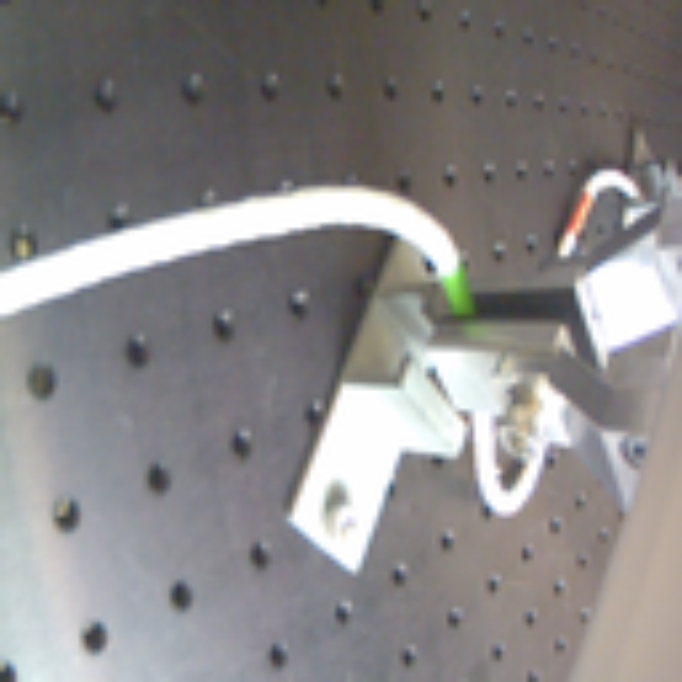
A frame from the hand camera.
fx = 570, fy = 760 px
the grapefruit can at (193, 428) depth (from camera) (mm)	not in the image
lens-to-point (476, 503) distance (mm)	211
fixture pixel	(375, 439)
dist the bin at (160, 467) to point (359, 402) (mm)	not in the image
point (338, 631) camera distance (mm)	170
